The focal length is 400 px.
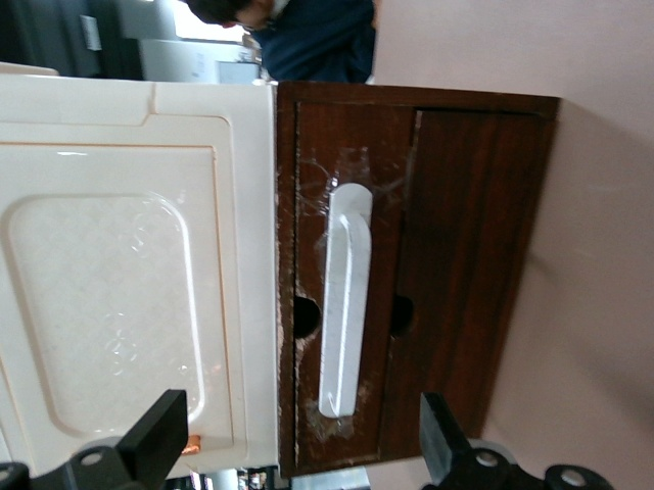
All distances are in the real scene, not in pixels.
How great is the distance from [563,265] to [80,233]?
0.346 m

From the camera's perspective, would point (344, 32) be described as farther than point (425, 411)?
Yes

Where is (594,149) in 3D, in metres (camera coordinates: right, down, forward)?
(0.178, -0.068, 0.265)

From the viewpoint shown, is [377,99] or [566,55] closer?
[377,99]

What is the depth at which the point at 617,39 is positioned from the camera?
0.247 m

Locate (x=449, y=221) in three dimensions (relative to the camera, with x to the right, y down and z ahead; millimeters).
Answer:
(91, -23, 304)

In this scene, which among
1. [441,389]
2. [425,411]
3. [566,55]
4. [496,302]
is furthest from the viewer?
[441,389]

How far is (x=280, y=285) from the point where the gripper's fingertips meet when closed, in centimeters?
13.9

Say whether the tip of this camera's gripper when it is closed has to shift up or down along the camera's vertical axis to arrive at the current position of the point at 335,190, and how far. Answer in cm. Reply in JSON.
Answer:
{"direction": "up", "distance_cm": 9.4}

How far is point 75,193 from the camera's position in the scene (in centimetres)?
25.5

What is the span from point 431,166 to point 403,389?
204 mm

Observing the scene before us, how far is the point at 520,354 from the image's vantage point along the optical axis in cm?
35.0

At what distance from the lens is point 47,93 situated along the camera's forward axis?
230mm

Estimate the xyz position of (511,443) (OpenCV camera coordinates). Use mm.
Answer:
(169, 180, 368)

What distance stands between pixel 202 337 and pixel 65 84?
0.634 feet

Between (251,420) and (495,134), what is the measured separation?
12.15 inches

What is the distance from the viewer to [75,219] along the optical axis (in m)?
0.261

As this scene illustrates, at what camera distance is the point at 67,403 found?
0.310m

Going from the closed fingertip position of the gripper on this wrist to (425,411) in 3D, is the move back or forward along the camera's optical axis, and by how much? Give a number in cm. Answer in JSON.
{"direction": "back", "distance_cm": 2.4}

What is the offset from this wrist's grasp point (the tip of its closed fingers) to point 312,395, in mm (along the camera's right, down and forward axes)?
(-4, 74, 182)

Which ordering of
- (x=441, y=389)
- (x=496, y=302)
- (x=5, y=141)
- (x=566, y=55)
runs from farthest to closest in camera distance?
1. (x=441, y=389)
2. (x=496, y=302)
3. (x=566, y=55)
4. (x=5, y=141)

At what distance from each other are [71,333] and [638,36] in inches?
16.63

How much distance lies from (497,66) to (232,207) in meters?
0.275

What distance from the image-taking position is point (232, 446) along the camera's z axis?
35.8 centimetres

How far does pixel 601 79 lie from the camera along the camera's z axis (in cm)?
25.9

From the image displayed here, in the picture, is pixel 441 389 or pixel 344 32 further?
pixel 344 32

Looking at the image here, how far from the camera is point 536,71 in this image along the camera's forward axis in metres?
0.314
